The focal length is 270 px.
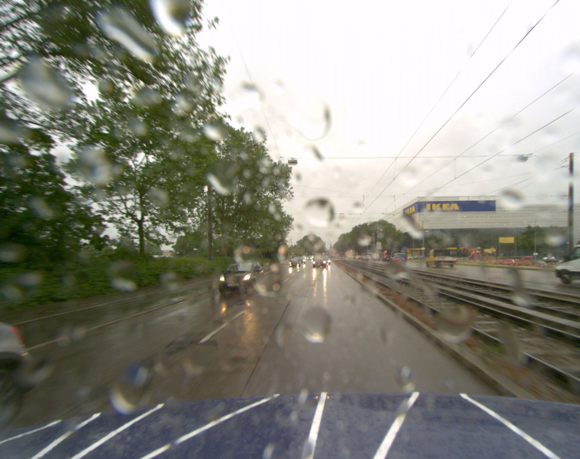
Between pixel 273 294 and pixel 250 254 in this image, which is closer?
pixel 273 294

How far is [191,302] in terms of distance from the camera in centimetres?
1142

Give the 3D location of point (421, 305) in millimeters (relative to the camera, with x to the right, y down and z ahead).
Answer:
(4157, 2359, 7885)

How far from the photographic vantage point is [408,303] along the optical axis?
8545mm

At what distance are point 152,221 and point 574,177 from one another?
122ft

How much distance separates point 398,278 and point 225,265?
17.7 meters

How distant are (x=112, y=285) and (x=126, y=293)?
89cm

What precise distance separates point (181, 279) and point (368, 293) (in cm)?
1383

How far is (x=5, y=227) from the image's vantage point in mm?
10591

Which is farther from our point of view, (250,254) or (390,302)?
(250,254)

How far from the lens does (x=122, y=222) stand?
67.8 feet

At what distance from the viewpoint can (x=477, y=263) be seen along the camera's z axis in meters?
38.4

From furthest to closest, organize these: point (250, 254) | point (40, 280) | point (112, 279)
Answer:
point (250, 254) → point (112, 279) → point (40, 280)

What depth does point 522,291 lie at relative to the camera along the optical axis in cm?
1066

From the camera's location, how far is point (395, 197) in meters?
25.6

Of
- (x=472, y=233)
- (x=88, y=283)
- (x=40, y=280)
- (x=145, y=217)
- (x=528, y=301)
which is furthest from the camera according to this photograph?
(x=472, y=233)

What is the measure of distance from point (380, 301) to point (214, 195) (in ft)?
86.5

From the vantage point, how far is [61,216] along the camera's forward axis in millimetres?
12210

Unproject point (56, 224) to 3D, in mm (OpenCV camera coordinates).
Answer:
(-8707, -100, 11682)

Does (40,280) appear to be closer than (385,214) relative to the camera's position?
Yes

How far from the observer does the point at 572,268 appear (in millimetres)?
12543

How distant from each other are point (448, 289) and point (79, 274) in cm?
1630

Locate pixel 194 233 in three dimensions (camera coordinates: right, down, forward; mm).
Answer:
(-10518, 563, 32803)
